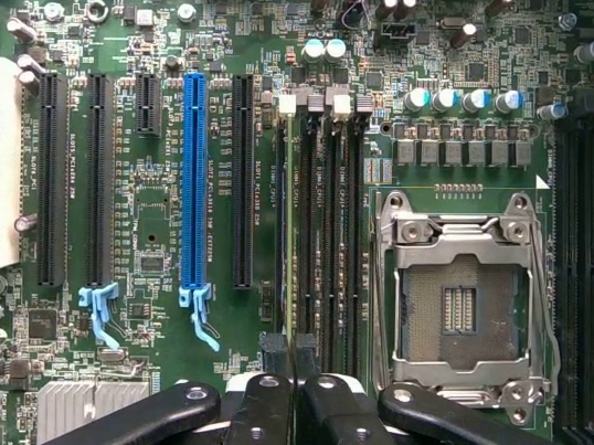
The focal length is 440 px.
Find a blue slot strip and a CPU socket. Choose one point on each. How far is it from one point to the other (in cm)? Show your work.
Blue slot strip: pixel (193, 180), depth ≈ 18.6 cm
CPU socket: pixel (462, 302), depth ≈ 19.2 cm
Difference across the image ≈ 13.0 cm
Depth difference = 19.2 - 18.6 = 0.6 cm
Straight-line distance = sqrt(difference across the image^2 + depth difference^2) = sqrt(13.0^2 + 0.6^2) = 13.0 cm
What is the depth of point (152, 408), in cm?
8.4
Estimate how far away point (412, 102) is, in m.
0.188
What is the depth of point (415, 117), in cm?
19.5
